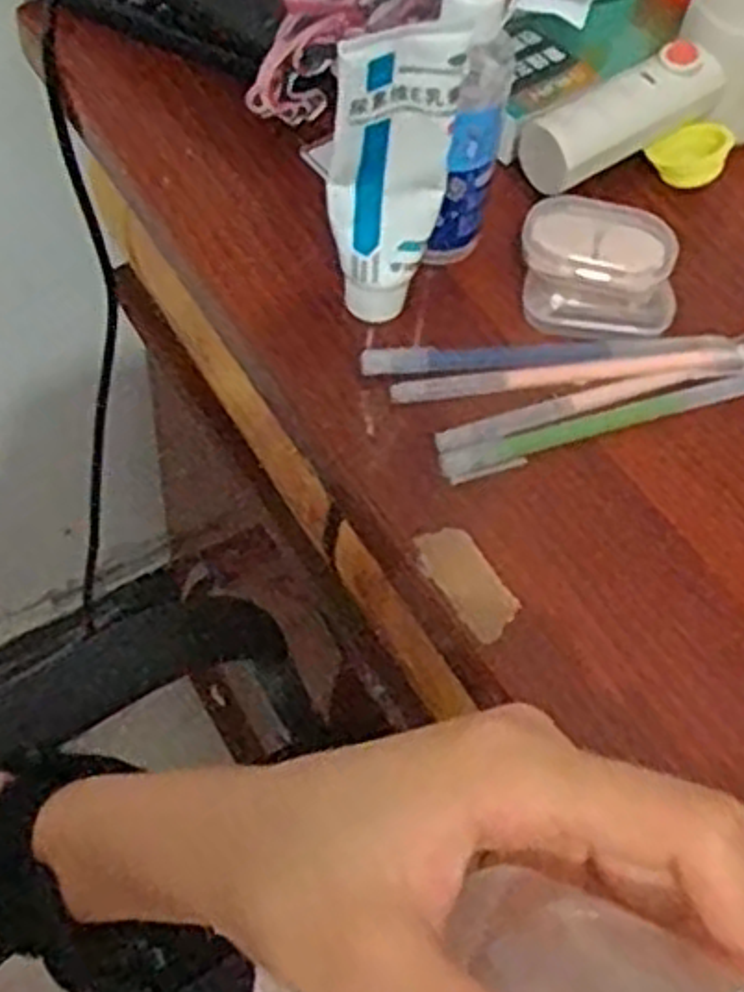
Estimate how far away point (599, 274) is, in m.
0.42
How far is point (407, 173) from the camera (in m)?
0.39
